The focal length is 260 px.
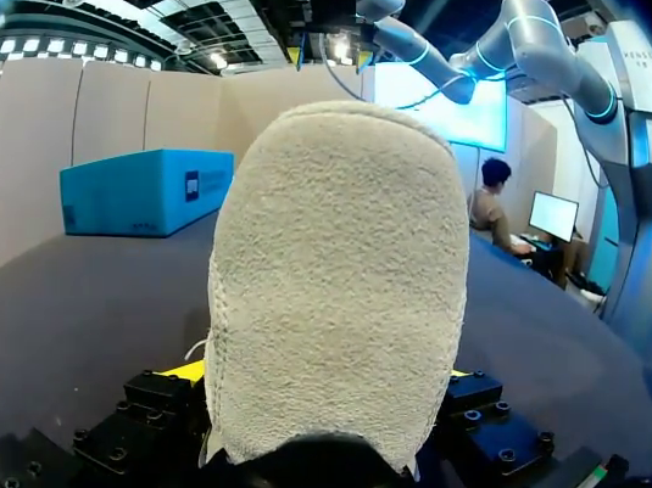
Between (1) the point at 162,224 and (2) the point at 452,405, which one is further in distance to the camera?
(1) the point at 162,224

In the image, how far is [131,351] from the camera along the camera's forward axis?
12.4 centimetres

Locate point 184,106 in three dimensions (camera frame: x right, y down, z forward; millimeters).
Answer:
(-1361, -1392, 2003)

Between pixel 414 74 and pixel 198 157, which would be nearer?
pixel 198 157

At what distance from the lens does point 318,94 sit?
2080 mm

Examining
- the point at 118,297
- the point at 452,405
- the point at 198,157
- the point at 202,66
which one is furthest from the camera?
the point at 202,66

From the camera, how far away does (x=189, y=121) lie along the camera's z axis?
2100 millimetres

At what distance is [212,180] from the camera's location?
0.528 metres

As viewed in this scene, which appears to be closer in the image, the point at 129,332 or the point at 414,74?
the point at 129,332

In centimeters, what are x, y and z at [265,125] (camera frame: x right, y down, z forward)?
(-57.4, -115.4, 226.6)

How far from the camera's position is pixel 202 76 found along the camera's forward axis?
203.3cm

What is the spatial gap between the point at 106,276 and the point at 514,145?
275.3 centimetres

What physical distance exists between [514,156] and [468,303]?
8.062 ft

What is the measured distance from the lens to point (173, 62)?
11.522ft

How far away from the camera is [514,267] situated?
1.204ft

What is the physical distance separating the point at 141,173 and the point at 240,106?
2.404 metres

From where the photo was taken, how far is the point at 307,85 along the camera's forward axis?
207.7 centimetres

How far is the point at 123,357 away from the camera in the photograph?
11.7 cm

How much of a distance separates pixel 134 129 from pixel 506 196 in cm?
342.6

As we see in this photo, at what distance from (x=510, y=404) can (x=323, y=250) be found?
0.162 m

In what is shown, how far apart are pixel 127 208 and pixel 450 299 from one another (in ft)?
1.496

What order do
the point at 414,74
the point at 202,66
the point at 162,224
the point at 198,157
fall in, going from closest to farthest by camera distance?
the point at 162,224 → the point at 198,157 → the point at 414,74 → the point at 202,66

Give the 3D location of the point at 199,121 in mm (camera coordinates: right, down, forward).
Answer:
(-1260, -1277, 2180)
